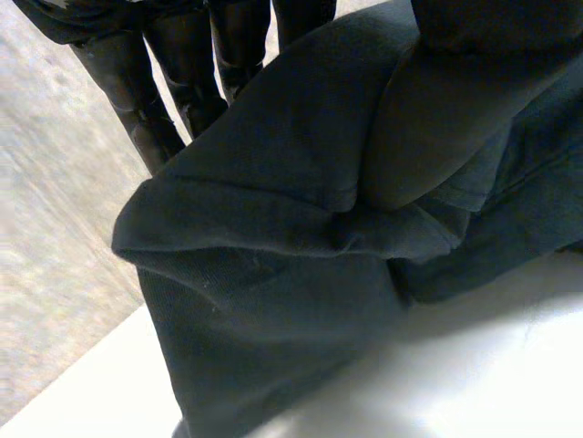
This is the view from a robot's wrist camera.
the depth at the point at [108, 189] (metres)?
About 0.571 metres from the camera.
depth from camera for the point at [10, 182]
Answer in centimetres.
49.3 centimetres, roughly.
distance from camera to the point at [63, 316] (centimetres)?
That's 52.6 centimetres.
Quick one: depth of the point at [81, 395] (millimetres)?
It's about 429 millimetres away.
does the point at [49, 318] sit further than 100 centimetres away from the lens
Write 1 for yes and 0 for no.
0
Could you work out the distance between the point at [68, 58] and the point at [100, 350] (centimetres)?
Best guess: 44.3 centimetres.
